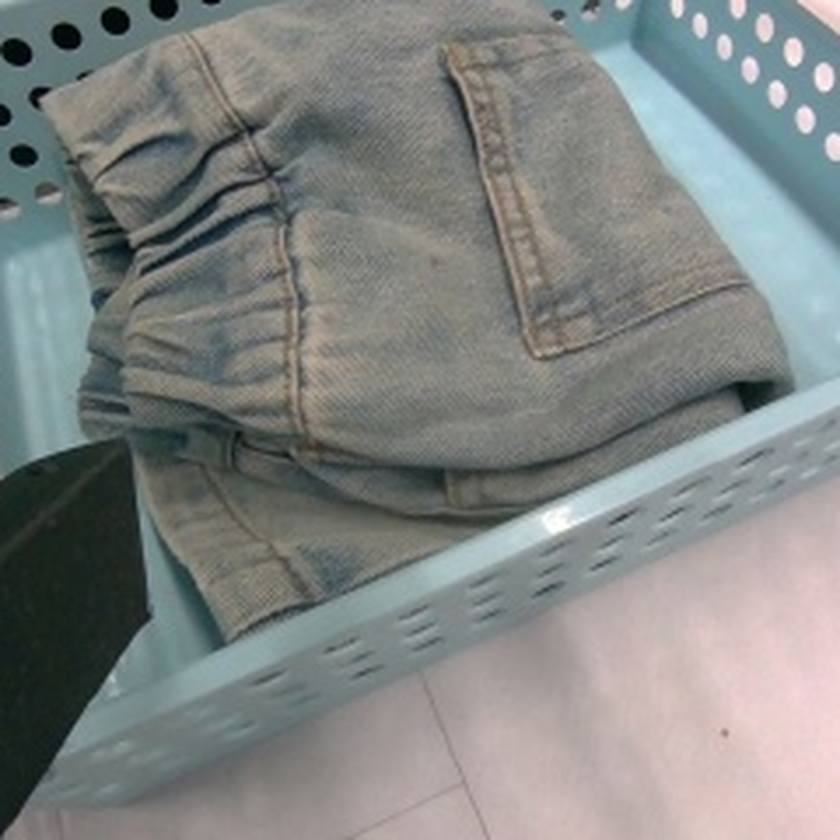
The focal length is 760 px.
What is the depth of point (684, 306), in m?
0.191
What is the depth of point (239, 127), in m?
0.194
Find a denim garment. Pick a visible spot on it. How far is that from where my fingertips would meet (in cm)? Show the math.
Where the fingertips would meet: pixel (499, 463), depth: about 11.2 cm
Denim garment: pixel (432, 313), depth: about 18.4 cm
Ahead = object depth - fingertip depth = 18.4 - 11.2 = 7.2 cm
Right of the fingertips: about -1.1 cm
Down from the fingertips: about -3.2 cm
Straight-line distance = sqrt(ahead^2 + right^2 + down^2) = sqrt(7.2^2 + (-1.1)^2 + (-3.2)^2) = 8.0 cm
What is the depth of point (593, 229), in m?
0.201
